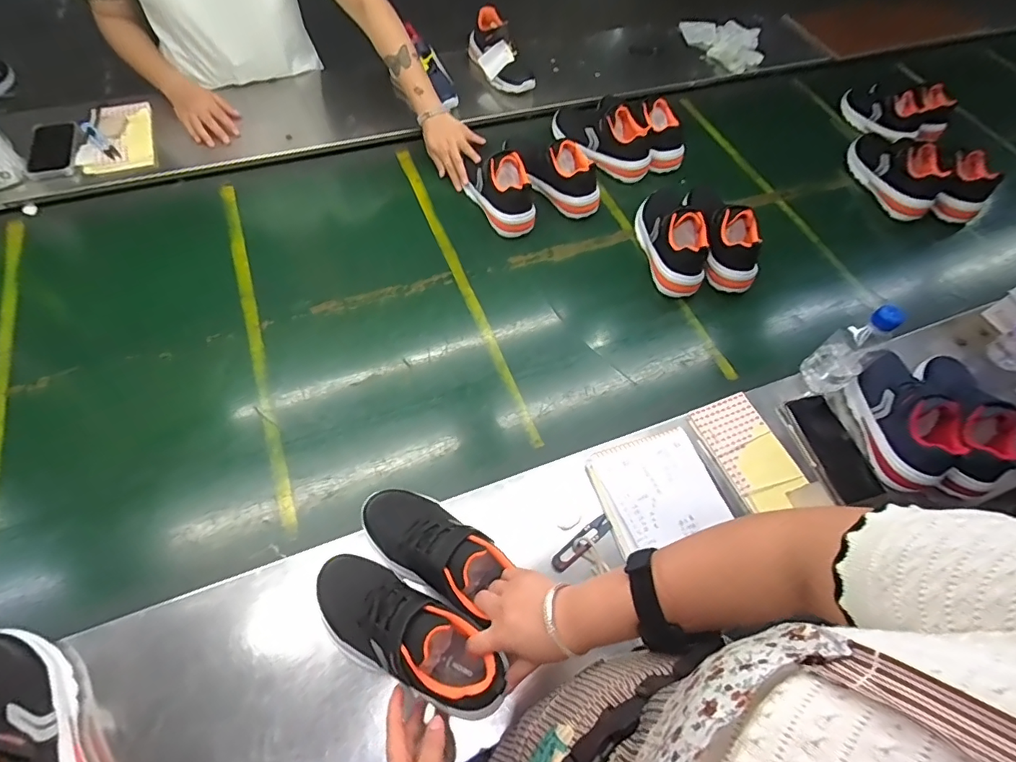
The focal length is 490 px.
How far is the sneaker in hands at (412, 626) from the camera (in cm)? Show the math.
Opposite edges: (316, 580), (504, 697)
Physical size across the line of sight ~ 23.0 cm
Size in pixels = sqrt((504 - 316)**2 + (697 - 580)**2) = 221 px
Distance = focal length * physical size / size in pixels = 490 * 23.0 / 221 = 51.0 cm
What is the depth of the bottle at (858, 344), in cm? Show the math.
Opposite edges: (809, 390), (900, 307)
Physical size across the line of sight ~ 18.0 cm
Size in pixels = sqrt((900 - 809)**2 + (390 - 307)**2) = 123 px
Distance = focal length * physical size / size in pixels = 490 * 18.0 / 123 = 71.7 cm
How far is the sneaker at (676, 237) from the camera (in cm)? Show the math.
Opposite edges: (656, 191), (695, 293)
Physical size across the line of sight ~ 20.0 cm
Size in pixels = sqrt((695 - 656)**2 + (293 - 191)**2) = 109 px
Distance = focal length * physical size / size in pixels = 490 * 20.0 / 109 = 89.9 cm
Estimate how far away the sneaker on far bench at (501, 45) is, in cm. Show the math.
Opposite edges: (480, 9), (523, 94)
Physical size across the line of sight ~ 21.6 cm
Size in pixels = sqrt((523 - 480)**2 + (94 - 9)**2) = 95 px
Distance = focal length * physical size / size in pixels = 490 * 21.6 / 95 = 111.4 cm
